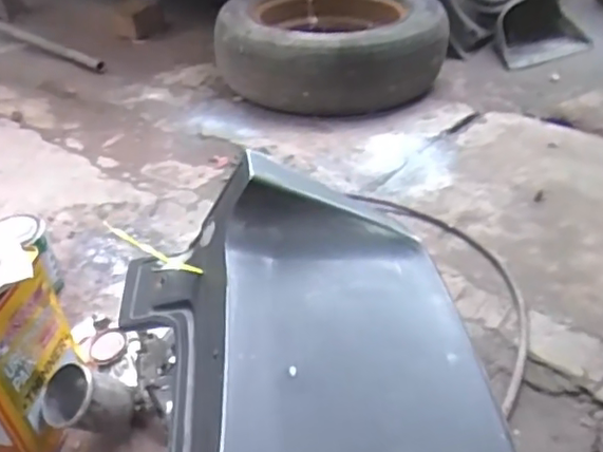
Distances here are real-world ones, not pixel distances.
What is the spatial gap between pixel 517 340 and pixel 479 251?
0.196 meters

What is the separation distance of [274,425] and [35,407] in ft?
1.750

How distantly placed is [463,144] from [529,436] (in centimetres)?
69.9

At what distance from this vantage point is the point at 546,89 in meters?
1.700

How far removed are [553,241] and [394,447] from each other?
2.870 feet

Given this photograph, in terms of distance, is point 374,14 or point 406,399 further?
point 374,14

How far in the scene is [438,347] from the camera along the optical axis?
368 mm

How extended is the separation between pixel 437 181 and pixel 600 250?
32.2 cm

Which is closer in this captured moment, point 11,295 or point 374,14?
point 11,295

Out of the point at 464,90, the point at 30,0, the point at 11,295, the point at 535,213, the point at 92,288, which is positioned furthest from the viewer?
the point at 30,0

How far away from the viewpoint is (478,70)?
5.845 feet

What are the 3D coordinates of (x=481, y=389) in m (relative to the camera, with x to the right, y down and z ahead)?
(0.097, 0.088, 0.347)

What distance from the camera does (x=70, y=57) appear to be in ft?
5.828

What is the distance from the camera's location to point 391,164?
1332 mm

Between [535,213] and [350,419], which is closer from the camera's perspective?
[350,419]

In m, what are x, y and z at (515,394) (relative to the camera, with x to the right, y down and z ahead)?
(0.297, 0.235, 0.897)

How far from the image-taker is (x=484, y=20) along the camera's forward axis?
188.8cm

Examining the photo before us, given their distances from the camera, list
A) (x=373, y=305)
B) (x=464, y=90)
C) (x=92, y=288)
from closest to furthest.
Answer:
(x=373, y=305) < (x=92, y=288) < (x=464, y=90)

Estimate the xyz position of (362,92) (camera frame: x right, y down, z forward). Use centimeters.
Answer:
(13.6, -29.8, 143.3)

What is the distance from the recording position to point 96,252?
3.750 feet

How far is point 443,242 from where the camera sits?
3.685 ft

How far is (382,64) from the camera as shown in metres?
1.399

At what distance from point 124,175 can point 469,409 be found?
1.125m
